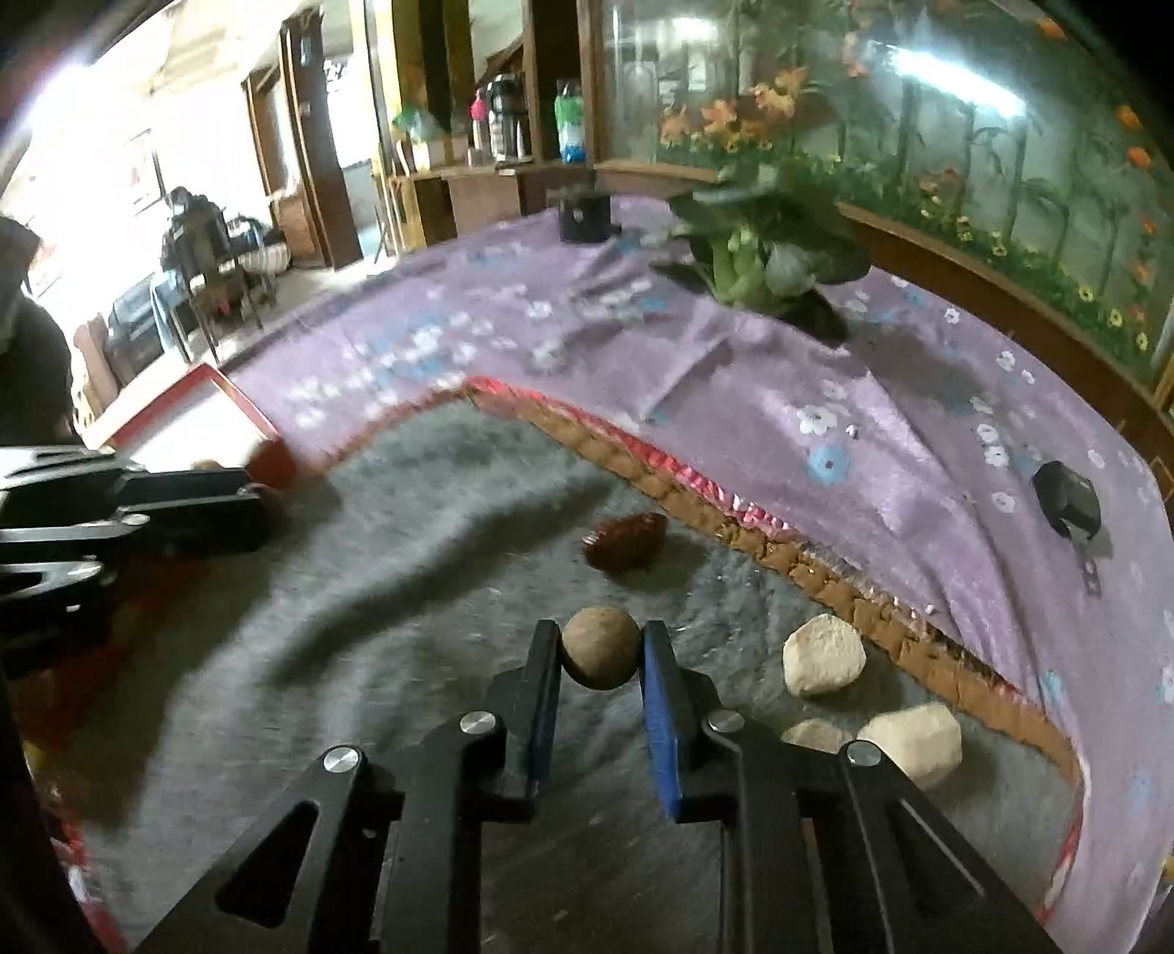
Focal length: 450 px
(1) For someone standing behind the camera and looking the same way, is the plant at pixel (764, 236) to their left or right?
Solution: right
(2) Towing the brown fruit at pixel (621, 544) and the plant at pixel (764, 236) away from the lens together, is the plant at pixel (764, 236) the trailing one?
Solution: no
